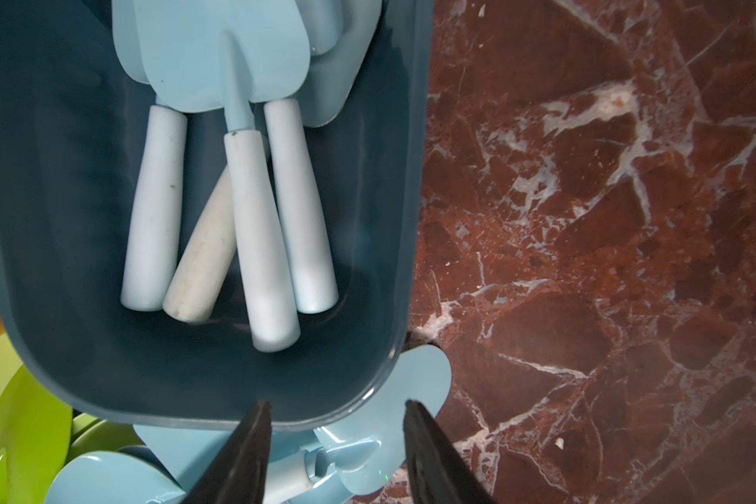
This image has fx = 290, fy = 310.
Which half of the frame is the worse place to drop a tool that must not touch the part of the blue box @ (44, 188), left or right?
left

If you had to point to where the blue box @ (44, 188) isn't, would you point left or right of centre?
right

